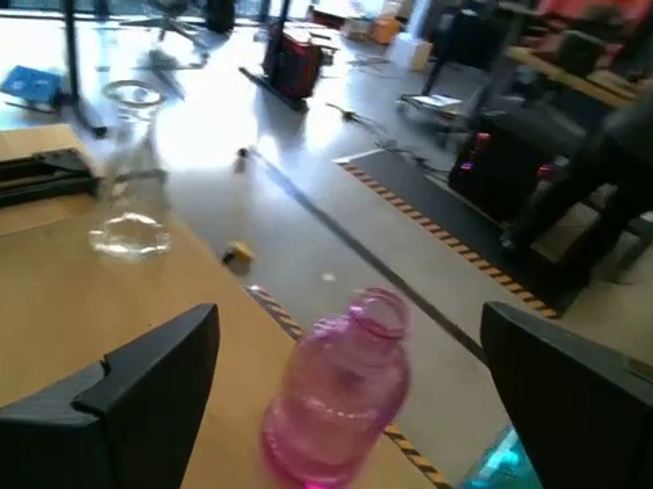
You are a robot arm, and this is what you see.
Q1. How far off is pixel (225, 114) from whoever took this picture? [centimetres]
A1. 272.4 centimetres

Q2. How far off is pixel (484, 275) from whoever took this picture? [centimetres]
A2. 223.3 centimetres

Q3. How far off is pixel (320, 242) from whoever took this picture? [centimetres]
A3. 204.6 centimetres

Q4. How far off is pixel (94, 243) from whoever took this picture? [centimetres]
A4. 34.0 centimetres

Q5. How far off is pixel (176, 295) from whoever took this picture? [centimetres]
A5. 33.0 centimetres

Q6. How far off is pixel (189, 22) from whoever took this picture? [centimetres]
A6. 348.8 centimetres

